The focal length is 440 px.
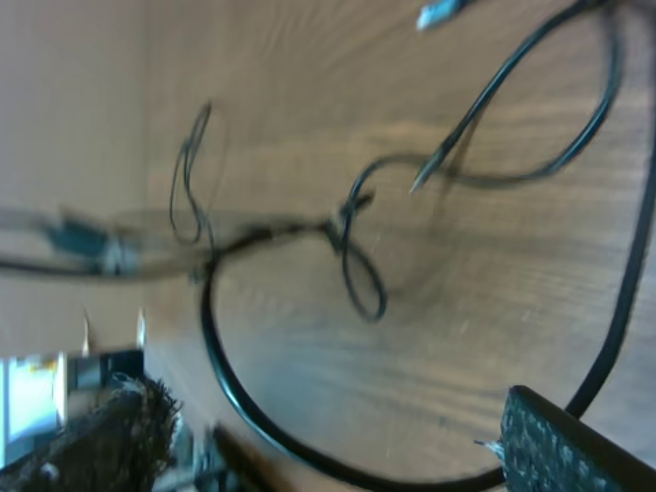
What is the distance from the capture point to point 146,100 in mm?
864

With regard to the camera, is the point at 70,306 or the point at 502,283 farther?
the point at 70,306

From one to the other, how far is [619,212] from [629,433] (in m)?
0.103

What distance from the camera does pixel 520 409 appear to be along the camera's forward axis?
8.6 cm

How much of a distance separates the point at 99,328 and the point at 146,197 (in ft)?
0.908

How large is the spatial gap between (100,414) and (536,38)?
261 mm

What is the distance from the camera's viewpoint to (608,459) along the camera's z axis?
6.3 cm

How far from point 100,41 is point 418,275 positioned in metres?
0.831

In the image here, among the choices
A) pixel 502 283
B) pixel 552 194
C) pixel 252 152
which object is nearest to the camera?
pixel 552 194

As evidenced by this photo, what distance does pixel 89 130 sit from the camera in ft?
2.763

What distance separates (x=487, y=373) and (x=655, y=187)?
0.133 m

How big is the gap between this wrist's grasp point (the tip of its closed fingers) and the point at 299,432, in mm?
359

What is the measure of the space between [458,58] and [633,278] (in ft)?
0.543

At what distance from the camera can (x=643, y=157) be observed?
19.5 centimetres

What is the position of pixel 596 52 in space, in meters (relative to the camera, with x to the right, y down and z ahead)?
(0.131, -0.094, 0.210)

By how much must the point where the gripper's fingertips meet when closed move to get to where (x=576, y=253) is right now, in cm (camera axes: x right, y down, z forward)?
(12.2, -3.1, 12.4)

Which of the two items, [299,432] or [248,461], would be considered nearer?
[299,432]

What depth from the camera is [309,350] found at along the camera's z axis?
410mm

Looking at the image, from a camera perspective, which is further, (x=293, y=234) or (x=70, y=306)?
(x=70, y=306)

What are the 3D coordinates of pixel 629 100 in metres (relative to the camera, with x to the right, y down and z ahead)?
(0.139, -0.067, 0.199)

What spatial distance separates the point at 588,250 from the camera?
214 millimetres

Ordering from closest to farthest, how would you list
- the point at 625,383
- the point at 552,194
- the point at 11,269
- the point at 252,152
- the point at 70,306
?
1. the point at 625,383
2. the point at 552,194
3. the point at 252,152
4. the point at 11,269
5. the point at 70,306

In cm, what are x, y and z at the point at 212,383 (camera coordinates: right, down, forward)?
(-15.3, 18.3, 59.4)

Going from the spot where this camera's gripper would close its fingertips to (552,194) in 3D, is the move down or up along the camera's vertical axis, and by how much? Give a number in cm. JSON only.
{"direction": "up", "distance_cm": 6.1}

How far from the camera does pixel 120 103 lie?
0.868 meters

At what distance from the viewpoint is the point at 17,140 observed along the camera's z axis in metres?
0.782

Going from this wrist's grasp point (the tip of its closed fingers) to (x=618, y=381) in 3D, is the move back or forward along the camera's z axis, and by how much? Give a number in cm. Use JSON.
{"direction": "forward", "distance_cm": 10.8}
